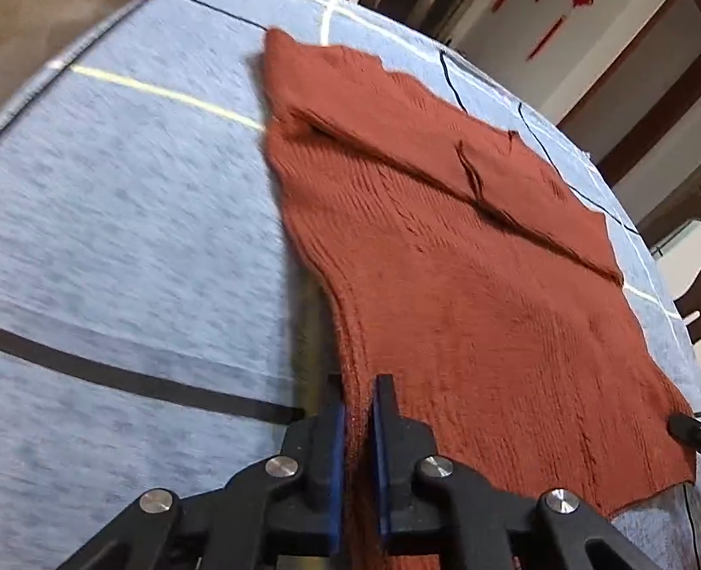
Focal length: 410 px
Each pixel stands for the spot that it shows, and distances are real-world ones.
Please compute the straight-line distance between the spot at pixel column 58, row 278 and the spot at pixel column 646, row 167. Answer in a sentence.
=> They're about 129.2 in apart.
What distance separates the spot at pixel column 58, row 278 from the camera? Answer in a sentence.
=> That's 4.4 in.
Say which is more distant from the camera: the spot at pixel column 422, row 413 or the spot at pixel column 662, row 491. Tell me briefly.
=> The spot at pixel column 662, row 491, I'd say.
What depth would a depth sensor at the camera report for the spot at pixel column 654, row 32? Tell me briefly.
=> 70.9 in or so.
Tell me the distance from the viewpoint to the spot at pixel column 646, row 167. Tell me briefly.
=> 91.5 in.
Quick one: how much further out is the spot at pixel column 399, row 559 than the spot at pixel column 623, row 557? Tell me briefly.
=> 2.3 in, approximately.
